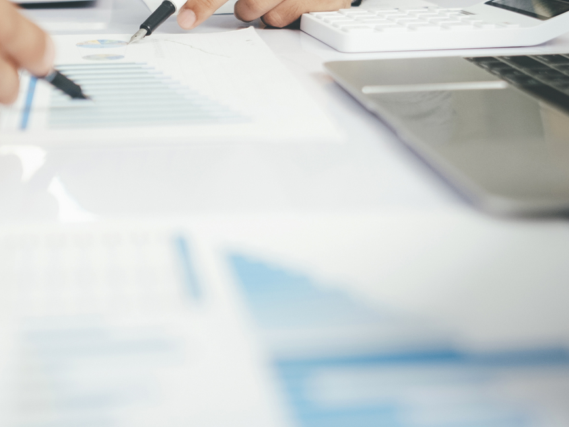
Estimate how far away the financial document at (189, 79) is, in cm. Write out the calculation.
Edges: (0, 124), (333, 122)
Actual span ~ 18.3 cm
Span in pixels = sqrt((333 - 0)**2 + (124 - 122)**2) = 333 px
Focal length ~ 1230 px
Depth = focal length * actual span / span in pixels = 1230 * 18.3 / 333 = 67.6 cm
